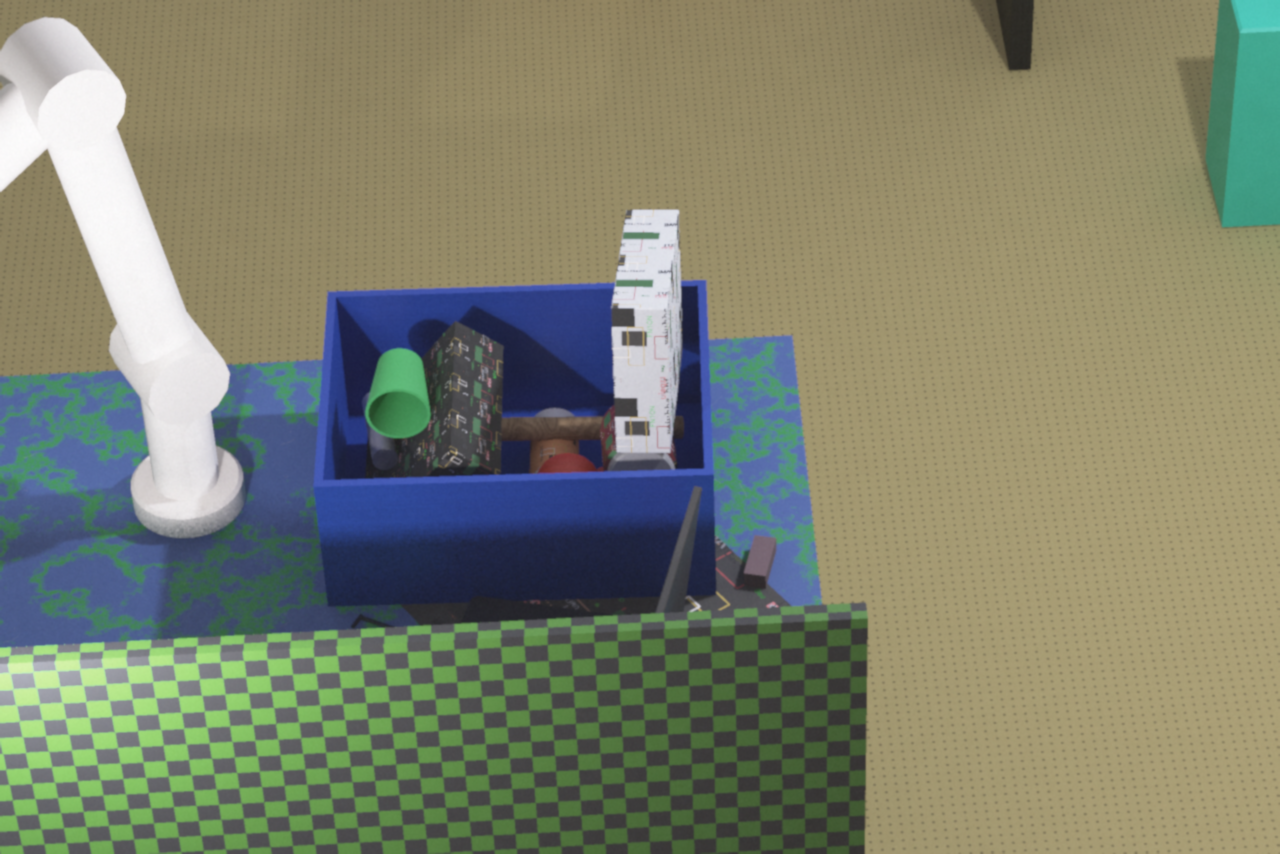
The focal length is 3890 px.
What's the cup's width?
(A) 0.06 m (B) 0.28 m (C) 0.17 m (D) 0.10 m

A

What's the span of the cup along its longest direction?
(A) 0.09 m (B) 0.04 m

A

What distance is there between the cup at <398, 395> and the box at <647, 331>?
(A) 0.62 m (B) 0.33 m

B

